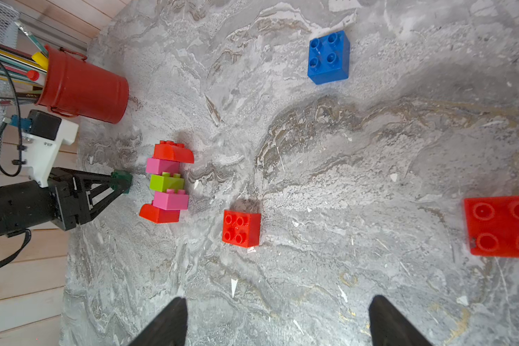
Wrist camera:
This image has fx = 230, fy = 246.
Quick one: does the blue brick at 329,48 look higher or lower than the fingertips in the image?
higher
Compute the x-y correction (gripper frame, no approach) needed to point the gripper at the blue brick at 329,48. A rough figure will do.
0.04 m right; 0.09 m up
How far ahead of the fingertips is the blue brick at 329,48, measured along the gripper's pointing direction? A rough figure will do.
0.17 m
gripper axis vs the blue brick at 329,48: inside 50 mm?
no
